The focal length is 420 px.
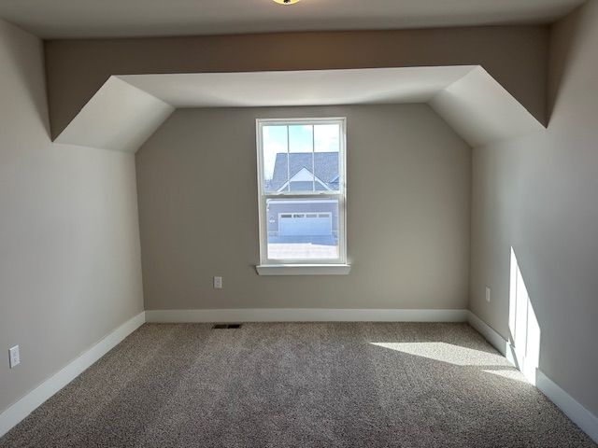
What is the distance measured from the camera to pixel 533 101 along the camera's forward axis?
2625 mm

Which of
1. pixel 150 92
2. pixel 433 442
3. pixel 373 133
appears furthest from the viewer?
pixel 373 133

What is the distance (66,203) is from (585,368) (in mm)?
3370

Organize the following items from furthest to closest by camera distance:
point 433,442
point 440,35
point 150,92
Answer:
point 150,92, point 440,35, point 433,442

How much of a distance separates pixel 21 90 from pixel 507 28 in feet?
9.83

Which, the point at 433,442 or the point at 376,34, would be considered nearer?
the point at 433,442

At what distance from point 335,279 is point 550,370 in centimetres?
196

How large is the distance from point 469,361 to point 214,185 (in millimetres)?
2684

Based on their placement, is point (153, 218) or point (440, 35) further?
point (153, 218)

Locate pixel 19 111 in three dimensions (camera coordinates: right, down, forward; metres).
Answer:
(-1.67, -0.67, 2.51)

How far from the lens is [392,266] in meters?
4.08

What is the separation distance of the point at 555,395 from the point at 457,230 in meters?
1.76

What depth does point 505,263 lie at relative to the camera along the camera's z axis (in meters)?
3.24

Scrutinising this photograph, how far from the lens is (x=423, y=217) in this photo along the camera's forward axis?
13.1 ft

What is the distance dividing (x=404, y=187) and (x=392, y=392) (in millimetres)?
1952

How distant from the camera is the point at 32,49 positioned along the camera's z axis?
2.65 meters

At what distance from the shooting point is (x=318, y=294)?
4137 millimetres

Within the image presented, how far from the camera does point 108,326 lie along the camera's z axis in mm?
3525

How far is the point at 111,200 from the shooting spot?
3.61 meters

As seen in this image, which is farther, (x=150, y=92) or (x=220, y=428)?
(x=150, y=92)

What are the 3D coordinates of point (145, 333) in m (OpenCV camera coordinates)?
(-1.41, 1.01, 3.88)

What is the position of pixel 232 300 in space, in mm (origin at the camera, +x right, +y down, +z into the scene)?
(-662, 755, 4180)

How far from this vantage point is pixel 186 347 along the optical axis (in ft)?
11.6
